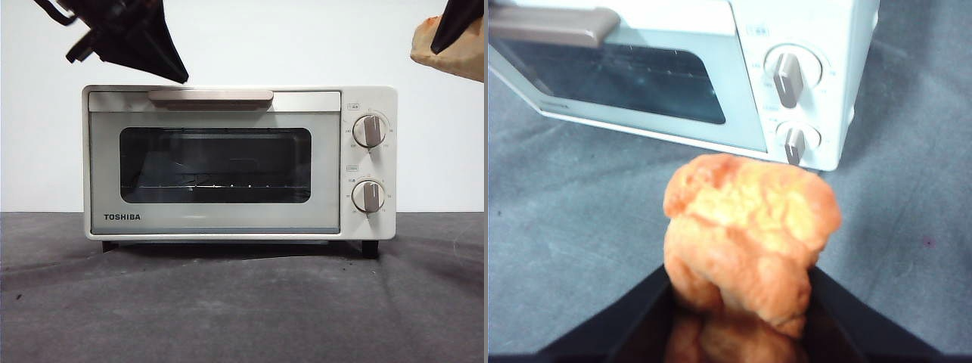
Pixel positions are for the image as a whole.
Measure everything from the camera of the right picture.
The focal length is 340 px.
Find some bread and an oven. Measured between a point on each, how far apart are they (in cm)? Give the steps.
Bread: at (749, 228), depth ≈ 9.0 cm
Oven: at (716, 99), depth ≈ 28.2 cm
Difference in the image plane ≈ 8.2 cm
Depth difference = 28.2 − 9.0 = 19.2 cm
Total distance = √(difference in the image plane² + depth difference²) = √(8.2² + 19.2²) = 20.9 cm
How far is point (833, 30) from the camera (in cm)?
17.9
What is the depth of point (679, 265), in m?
0.093
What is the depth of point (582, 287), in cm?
34.2
